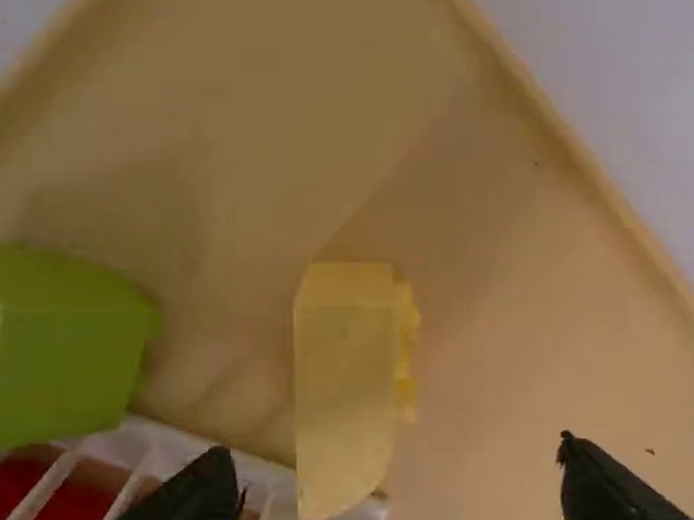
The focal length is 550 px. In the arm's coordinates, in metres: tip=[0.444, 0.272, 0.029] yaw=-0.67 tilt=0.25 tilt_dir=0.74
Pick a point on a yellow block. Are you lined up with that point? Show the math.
Yellow block: at (344, 396)
Where the gripper would land: (397, 422)
Offset right in the picture ≈ -0.011 m
Offset up in the picture ≈ 0.006 m
Picture right, in the arm's axes = (cos(yaw), sin(yaw)) = (cos(-0.67), sin(-0.67)) = (0.784, -0.621)
Picture up, in the arm's axes = (-sin(yaw), cos(yaw)) = (0.621, 0.784)
Move = offset right · picture right + offset up · picture up = -0.011 · (0.784, -0.621) + 0.006 · (0.621, 0.784) = (-0.005, 0.012) m
Goal = tip + move = (0.444, 0.272) + (-0.005, 0.012) = (0.439, 0.284) m
Length of the move = √((-0.005)² + 0.012²) = 0.013 m
Lined up (within 0.02 m)? 0.013 < 0.02, so yes
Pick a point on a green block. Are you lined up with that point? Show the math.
Green block: at (67, 354)
Where the gripper would land: (397, 422)
Offset right in the picture ≈ -0.067 m
Offset up in the picture ≈ 0.016 m
Picture right, in the arm's axes = (cos(yaw), sin(yaw)) = (cos(-0.67), sin(-0.67)) = (0.784, -0.621)
Picture up, in the arm's axes = (-sin(yaw), cos(yaw)) = (0.621, 0.784)
Move = offset right · picture right + offset up · picture up = -0.067 · (0.784, -0.621) + 0.016 · (0.621, 0.784) = (-0.043, 0.054) m
Goal = tip + move = (0.444, 0.272) + (-0.043, 0.054) = (0.401, 0.326) m
Length of the move = √((-0.043)² + 0.054²) = 0.069 m
Lined up (within 0.02 m)? 0.069 ≥ 0.02, so no
